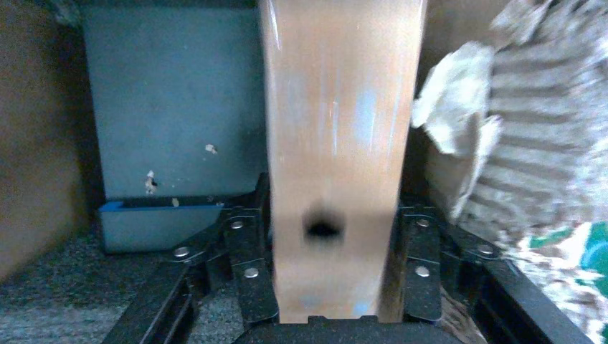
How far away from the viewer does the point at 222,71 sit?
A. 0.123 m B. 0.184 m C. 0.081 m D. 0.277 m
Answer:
D
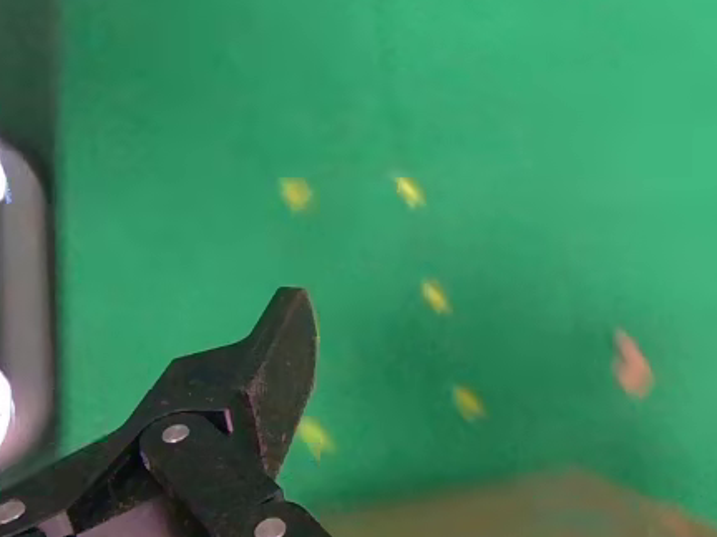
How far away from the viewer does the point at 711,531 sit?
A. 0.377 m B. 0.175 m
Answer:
A
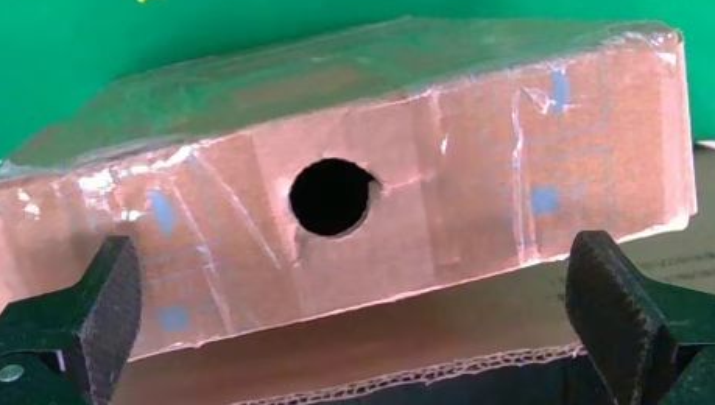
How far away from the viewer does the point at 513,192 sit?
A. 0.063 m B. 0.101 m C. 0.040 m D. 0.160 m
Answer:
D
